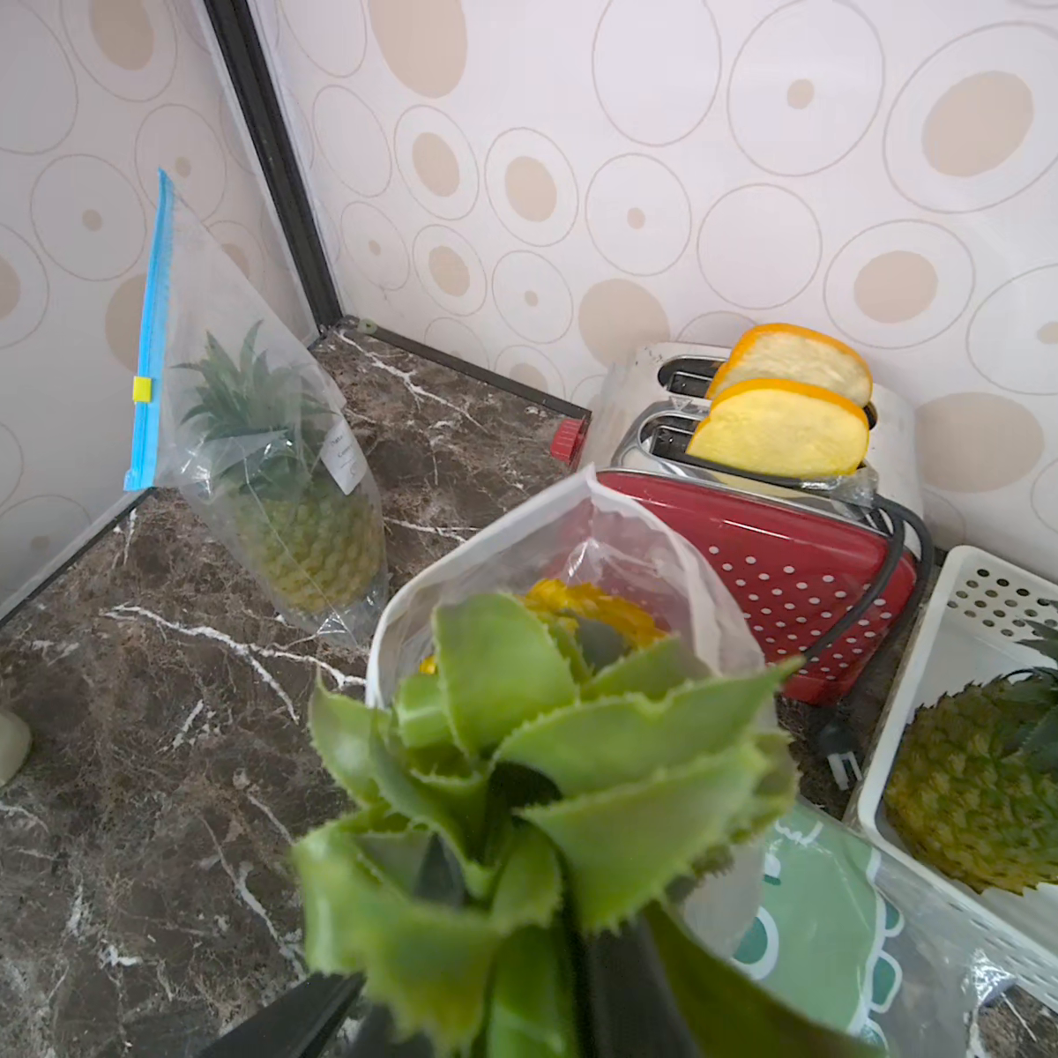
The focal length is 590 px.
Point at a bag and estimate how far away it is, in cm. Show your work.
Location: (240, 435)
Edges: (167, 485), (318, 365)
Apparent span = √((318 − 167)² + (485 − 365)²) = 193 px
Physical span ≈ 13.0 cm
Distance from the camera = focal length × physical span ÷ apparent span = 590 × 13.0 ÷ 193 = 39.7 cm
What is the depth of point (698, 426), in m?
0.412
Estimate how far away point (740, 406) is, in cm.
38.2
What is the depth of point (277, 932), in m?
0.418
